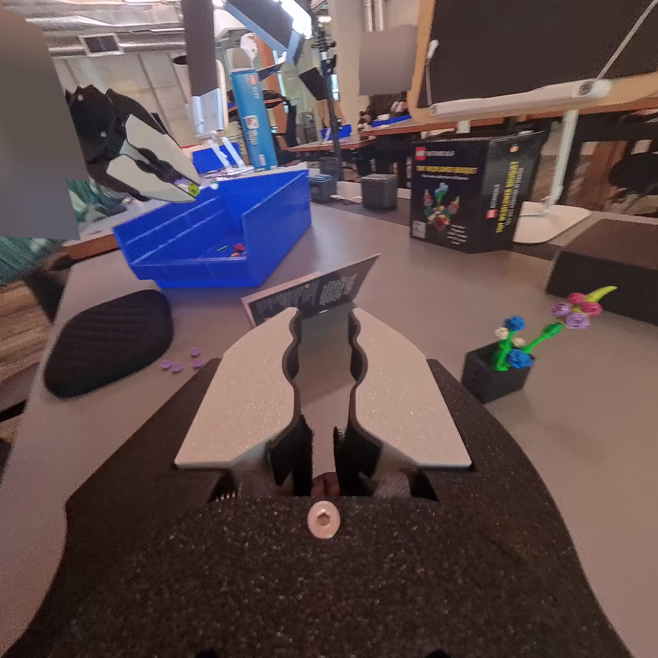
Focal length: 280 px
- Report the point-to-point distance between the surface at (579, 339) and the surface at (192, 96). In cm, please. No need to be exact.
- 159 centimeters
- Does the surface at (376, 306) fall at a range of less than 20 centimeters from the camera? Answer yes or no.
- No
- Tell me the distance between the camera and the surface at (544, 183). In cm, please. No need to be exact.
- 278 centimeters
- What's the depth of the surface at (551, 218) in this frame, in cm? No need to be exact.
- 42 centimeters
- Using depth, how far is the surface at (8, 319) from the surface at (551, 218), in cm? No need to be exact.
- 345 centimeters
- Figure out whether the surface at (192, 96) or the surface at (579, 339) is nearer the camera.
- The surface at (579, 339)
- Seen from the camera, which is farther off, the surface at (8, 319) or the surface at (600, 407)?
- The surface at (8, 319)
